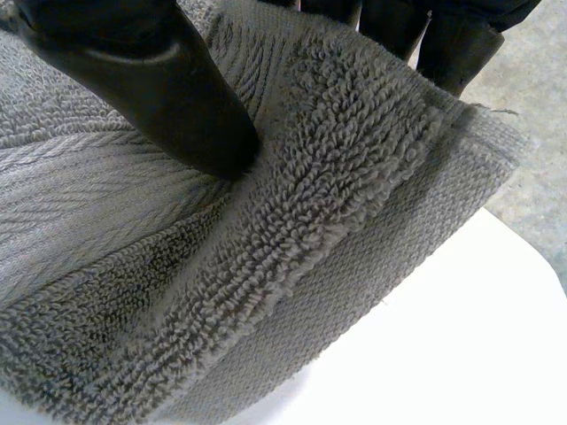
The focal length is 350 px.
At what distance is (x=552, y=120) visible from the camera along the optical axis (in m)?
0.494

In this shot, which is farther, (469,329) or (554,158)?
(554,158)

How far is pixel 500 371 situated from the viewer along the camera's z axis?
328 millimetres

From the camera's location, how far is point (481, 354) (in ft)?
1.086

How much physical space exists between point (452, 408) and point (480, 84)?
1.474 feet

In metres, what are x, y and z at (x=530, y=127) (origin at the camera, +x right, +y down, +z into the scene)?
(0.368, -0.120, 0.509)

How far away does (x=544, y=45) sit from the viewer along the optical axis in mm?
471

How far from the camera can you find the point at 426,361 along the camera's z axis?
0.305m

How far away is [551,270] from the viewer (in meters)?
0.518

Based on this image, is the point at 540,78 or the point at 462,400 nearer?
the point at 462,400

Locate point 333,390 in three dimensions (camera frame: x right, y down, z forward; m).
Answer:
(0.039, 0.134, 0.257)

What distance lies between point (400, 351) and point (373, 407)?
57 millimetres

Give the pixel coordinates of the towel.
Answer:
(310, 248)

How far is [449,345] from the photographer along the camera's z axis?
0.323 m

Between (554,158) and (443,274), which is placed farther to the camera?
(554,158)

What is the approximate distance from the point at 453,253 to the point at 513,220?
0.810 feet

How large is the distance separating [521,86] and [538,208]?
188 mm

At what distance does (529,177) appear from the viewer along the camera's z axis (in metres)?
0.529
